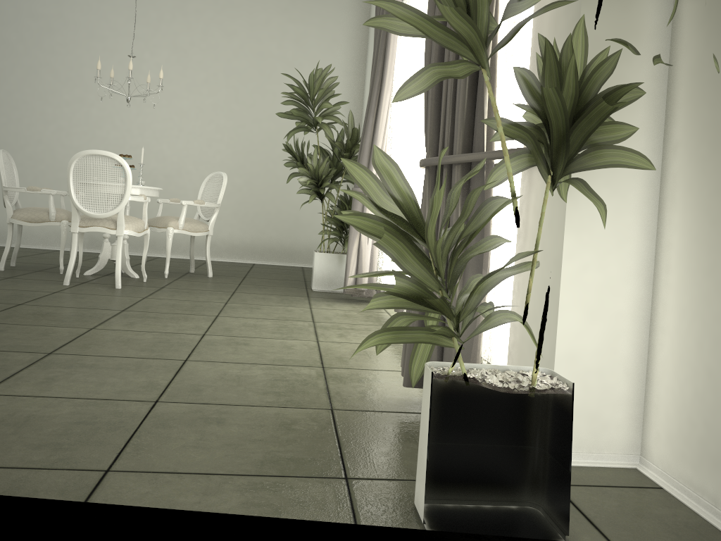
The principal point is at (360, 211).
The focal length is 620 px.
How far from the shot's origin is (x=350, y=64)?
8270 mm

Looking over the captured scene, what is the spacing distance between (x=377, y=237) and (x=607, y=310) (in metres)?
0.83

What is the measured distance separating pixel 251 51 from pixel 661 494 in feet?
24.2

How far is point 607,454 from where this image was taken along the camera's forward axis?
192 centimetres

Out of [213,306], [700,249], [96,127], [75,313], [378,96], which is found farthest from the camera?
[96,127]

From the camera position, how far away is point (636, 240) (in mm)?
1935

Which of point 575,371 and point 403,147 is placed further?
point 403,147

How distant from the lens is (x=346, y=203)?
5.60 metres

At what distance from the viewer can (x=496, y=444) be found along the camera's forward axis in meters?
1.57

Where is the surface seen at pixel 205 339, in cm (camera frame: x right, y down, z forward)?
(-82, 67, 326)

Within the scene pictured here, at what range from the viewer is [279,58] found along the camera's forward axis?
817 cm

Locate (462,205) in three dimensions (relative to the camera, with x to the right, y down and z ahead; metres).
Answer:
(0.37, -0.02, 2.28)

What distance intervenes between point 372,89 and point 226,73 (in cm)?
378

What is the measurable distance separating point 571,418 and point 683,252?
679 millimetres

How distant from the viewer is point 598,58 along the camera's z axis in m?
1.70

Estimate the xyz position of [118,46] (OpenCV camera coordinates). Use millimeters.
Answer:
(-3087, -2113, 7935)

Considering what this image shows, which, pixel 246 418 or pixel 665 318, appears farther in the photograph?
pixel 246 418

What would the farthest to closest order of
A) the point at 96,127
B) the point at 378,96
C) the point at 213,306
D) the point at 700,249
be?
the point at 96,127, the point at 378,96, the point at 213,306, the point at 700,249

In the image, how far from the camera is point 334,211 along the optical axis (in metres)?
5.79

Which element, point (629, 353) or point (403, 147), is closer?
point (629, 353)

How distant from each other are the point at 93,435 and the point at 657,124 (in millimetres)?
1952

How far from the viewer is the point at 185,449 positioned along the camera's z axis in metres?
1.78

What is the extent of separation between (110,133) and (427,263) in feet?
23.9
